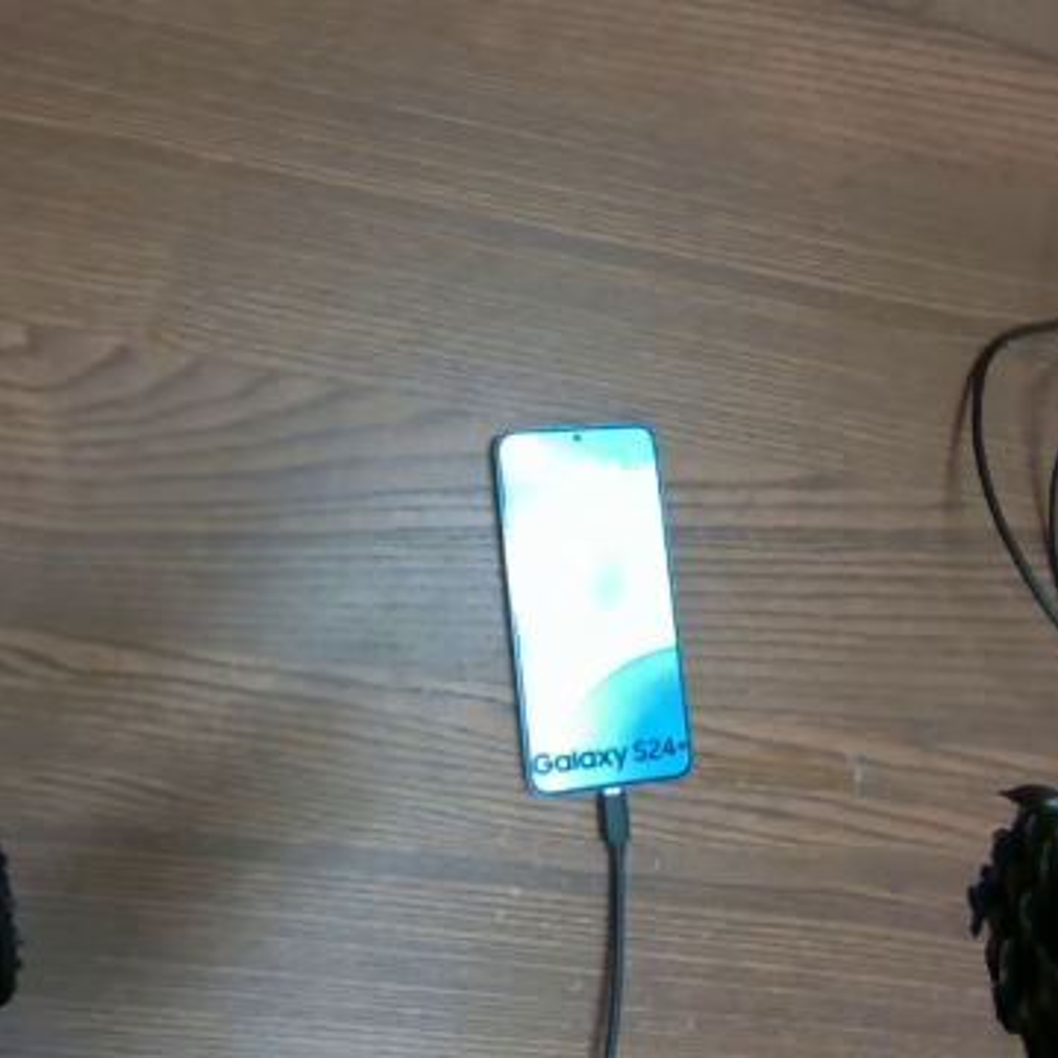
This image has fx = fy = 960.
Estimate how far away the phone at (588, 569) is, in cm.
41.6
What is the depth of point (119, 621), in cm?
38.3
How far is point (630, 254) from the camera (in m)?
0.451
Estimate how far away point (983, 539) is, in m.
0.471
